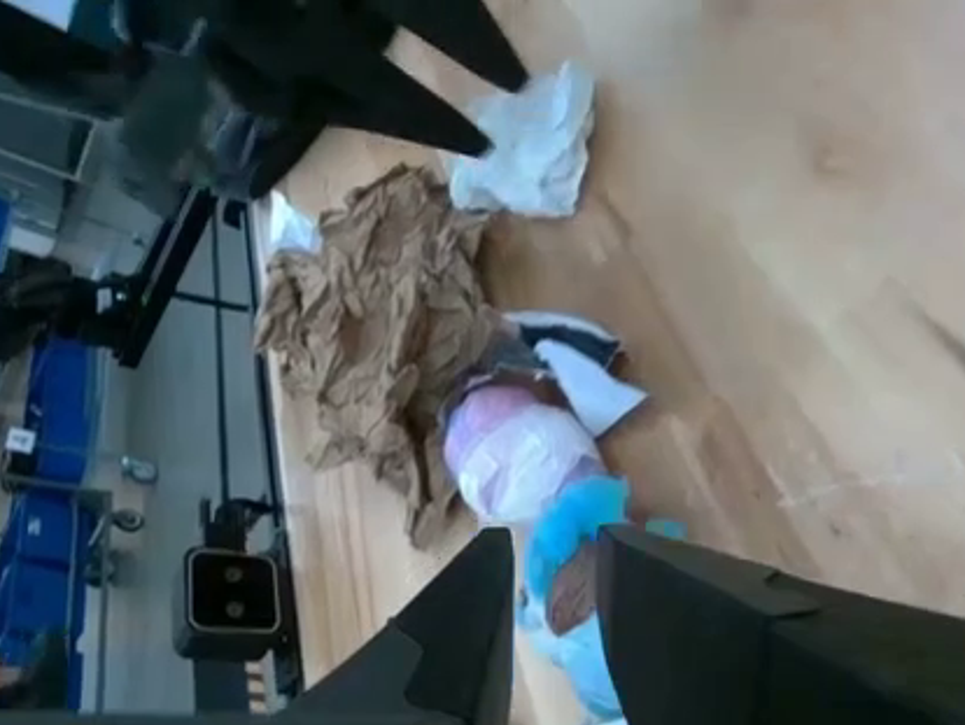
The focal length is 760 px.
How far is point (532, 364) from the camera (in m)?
0.236
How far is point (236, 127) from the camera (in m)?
0.519
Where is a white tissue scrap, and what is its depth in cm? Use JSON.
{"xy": [520, 182], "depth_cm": 27.6}
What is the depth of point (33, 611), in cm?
305.5
